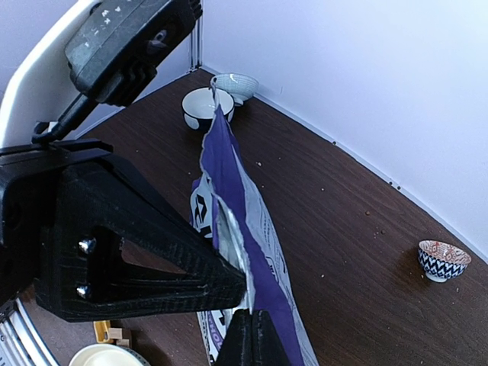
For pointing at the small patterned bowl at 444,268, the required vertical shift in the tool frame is down.
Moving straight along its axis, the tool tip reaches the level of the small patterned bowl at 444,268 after 0.193 m.
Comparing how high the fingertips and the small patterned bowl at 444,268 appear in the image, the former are lower.
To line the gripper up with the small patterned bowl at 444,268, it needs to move 0.344 m to the right.
